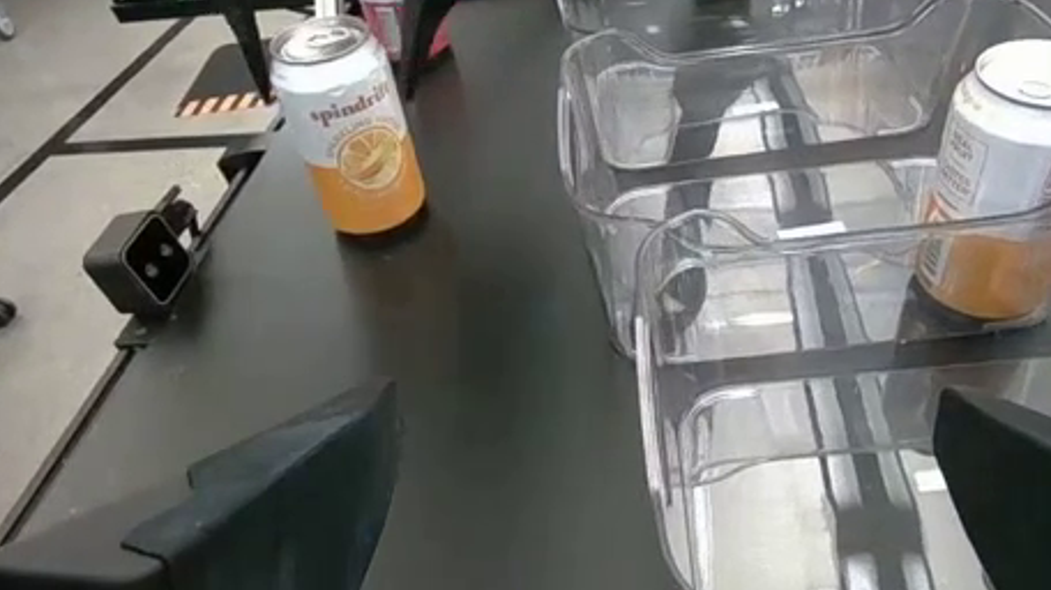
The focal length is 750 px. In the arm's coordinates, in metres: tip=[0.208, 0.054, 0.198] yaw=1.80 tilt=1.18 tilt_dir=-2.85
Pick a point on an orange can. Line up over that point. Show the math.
Orange can: at (346, 125)
Spot straight below the gripper: below the picture
Gap right in the picture: about -0.172 m
Gap up in the picture: about 0.295 m
Picture right, in the arm's axes = (cos(yaw), sin(yaw)) = (cos(1.80), sin(1.80)) = (-0.227, 0.974)
Picture up, in the arm's axes = (-sin(yaw), cos(yaw)) = (-0.974, -0.227)
Move = gap right * picture right + gap up * picture up = -0.172 * (-0.227, 0.974) + 0.295 * (-0.974, -0.227) = (-0.248, -0.234) m
Target = tip + move = (0.208, 0.054) + (-0.248, -0.234) = (-0.040, -0.180) m
Distance to move = sqrt((-0.248)^2 + (-0.234)^2) = 0.341 m
Lined up to begin with (within 0.02 m)? 0.341 >= 0.02, so no
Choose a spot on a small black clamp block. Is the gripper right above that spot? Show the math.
Small black clamp block: at (141, 259)
Spot straight below the gripper: below the picture
Gap right in the picture: about -0.303 m
Gap up in the picture: about 0.254 m
Picture right, in the arm's axes = (cos(yaw), sin(yaw)) = (cos(1.80), sin(1.80)) = (-0.227, 0.974)
Picture up, in the arm's axes = (-sin(yaw), cos(yaw)) = (-0.974, -0.227)
Move = gap right * picture right + gap up * picture up = -0.303 * (-0.227, 0.974) + 0.254 * (-0.974, -0.227) = (-0.179, -0.353) m
Target = tip + move = (0.208, 0.054) + (-0.179, -0.353) = (0.029, -0.299) m
Distance to move = sqrt((-0.179)^2 + (-0.353)^2) = 0.396 m
Lined up (within 0.02 m)? 0.396 >= 0.02, so no
